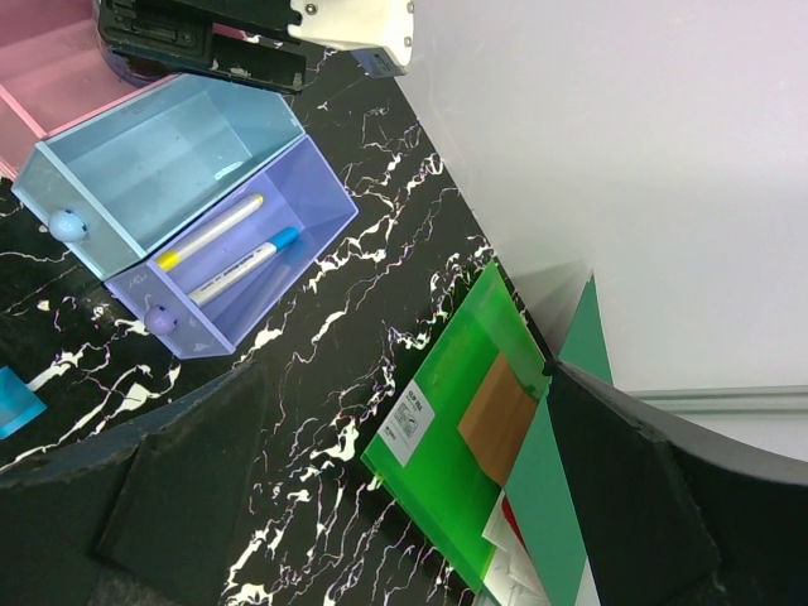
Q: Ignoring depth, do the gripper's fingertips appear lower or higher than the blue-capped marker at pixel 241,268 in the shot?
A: Lower
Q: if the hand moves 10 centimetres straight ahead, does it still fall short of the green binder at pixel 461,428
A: Yes
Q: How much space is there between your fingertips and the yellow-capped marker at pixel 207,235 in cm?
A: 28.5
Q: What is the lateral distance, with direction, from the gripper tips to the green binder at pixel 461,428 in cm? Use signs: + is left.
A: -6.2
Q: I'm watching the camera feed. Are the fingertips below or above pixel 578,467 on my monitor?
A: Above
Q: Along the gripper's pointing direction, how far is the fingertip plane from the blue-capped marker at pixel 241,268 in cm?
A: 19.5
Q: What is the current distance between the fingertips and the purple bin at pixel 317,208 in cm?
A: 31.4
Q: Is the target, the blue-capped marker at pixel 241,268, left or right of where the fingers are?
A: left
